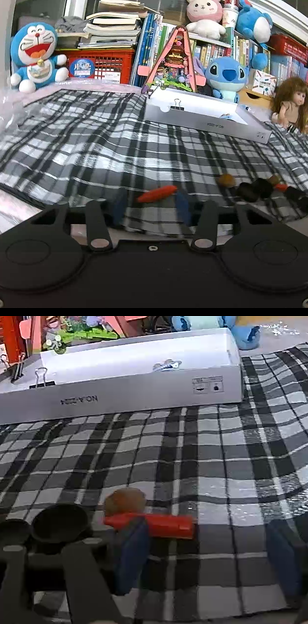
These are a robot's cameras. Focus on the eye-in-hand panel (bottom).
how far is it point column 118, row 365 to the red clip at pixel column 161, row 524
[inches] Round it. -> Around 14 in
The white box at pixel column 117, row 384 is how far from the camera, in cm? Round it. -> Around 33 cm
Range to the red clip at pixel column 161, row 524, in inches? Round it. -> Around 7 in
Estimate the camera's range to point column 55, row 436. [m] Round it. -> Around 0.32 m
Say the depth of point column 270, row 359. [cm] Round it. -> Around 43 cm
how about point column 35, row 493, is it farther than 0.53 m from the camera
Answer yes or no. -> No
